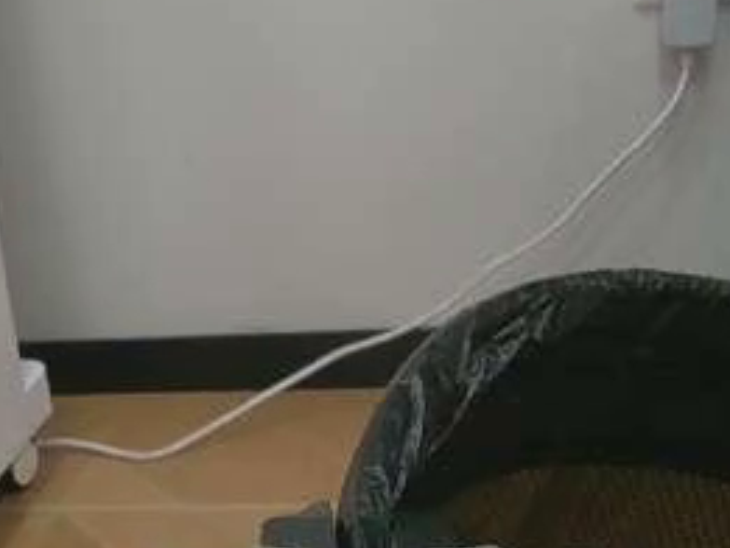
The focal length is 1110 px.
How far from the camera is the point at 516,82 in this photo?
0.990 metres

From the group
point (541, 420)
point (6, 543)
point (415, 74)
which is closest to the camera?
point (541, 420)

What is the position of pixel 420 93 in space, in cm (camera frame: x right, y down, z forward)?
(4.9, -16.2, 99.9)

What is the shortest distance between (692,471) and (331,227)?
749 millimetres

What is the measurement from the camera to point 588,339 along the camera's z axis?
28.5 centimetres

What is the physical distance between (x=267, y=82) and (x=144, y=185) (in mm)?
158

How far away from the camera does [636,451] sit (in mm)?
310

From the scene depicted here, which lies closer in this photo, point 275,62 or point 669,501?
point 669,501

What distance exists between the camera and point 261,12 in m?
0.988

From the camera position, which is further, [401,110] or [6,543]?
[401,110]

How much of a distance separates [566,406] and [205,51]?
2.544 feet

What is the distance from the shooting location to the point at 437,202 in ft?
3.376

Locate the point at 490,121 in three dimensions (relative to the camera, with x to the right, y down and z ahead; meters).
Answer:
(0.112, -0.137, 1.002)

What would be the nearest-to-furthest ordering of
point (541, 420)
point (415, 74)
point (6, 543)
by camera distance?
point (541, 420)
point (6, 543)
point (415, 74)

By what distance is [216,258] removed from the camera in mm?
1065

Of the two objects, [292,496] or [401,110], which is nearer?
[292,496]

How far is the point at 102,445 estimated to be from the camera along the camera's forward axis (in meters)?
0.989

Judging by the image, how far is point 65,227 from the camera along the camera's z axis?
1.068 m

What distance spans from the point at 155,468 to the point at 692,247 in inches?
20.59

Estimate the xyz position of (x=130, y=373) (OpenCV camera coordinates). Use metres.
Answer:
(-0.238, 0.101, 1.101)

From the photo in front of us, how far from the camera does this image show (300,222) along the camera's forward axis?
1.046 m

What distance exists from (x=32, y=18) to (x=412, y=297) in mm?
442

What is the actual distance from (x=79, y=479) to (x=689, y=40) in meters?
0.637
